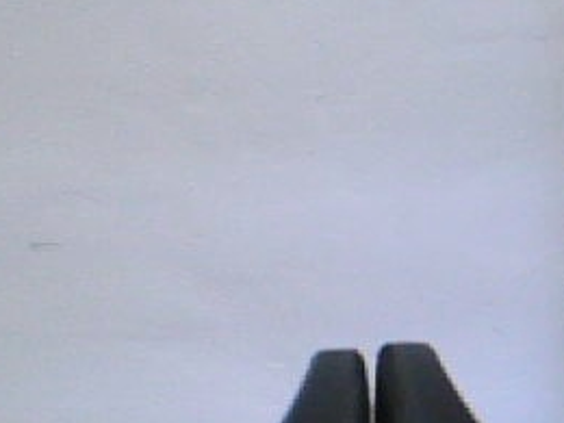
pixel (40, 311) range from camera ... 96 centimetres
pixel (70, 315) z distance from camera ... 96 centimetres
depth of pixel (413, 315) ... 91 centimetres
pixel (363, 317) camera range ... 92 centimetres
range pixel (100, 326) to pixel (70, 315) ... 3 centimetres
